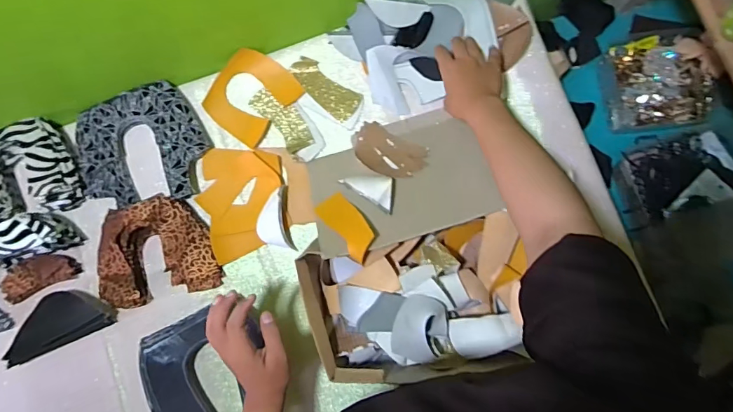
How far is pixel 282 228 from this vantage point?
25.95 inches

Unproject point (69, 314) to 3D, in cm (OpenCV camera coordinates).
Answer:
(-42.4, 15.5, 63.8)

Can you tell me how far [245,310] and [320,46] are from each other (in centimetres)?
43.2

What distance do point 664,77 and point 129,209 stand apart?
86.2 centimetres

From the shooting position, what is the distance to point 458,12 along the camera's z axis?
656 mm

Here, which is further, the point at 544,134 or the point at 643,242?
the point at 643,242

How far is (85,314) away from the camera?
0.634 meters

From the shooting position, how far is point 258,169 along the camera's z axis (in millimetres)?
683

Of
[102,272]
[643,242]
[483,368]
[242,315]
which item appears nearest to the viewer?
[242,315]

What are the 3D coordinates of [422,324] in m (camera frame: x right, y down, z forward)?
(0.068, 0.143, 0.540)

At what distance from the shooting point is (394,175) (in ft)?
2.106

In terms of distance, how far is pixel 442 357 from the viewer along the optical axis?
1.937 ft

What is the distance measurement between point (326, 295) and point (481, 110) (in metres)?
0.315

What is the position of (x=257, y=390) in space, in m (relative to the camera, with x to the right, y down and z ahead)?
(-0.121, 0.206, 0.499)

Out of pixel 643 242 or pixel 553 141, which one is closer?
pixel 553 141

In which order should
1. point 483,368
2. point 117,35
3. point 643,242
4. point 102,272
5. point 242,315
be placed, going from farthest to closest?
point 643,242, point 102,272, point 117,35, point 483,368, point 242,315

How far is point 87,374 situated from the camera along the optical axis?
2.210 ft

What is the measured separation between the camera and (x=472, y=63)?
1.975ft

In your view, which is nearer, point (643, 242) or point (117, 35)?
point (117, 35)

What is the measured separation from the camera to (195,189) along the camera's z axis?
0.698 metres

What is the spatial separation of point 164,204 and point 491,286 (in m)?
0.478

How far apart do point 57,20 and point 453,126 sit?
0.533 meters

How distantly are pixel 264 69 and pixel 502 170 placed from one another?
409 millimetres
